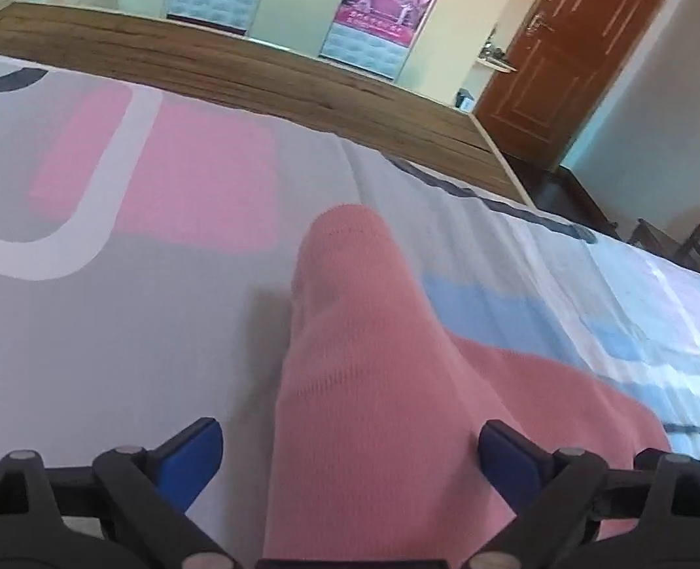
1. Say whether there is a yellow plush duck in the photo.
no
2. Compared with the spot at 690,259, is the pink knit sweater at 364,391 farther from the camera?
No.
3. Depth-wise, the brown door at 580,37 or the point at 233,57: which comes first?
point at 233,57
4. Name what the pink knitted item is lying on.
a patterned sheet
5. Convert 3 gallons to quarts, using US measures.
12 quarts
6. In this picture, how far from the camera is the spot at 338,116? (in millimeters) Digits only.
1396
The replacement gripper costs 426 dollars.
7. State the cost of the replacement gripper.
426 dollars
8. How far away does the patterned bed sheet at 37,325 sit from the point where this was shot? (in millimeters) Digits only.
182
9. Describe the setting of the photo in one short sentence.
It is an indoor room with a brown door and pale walls.
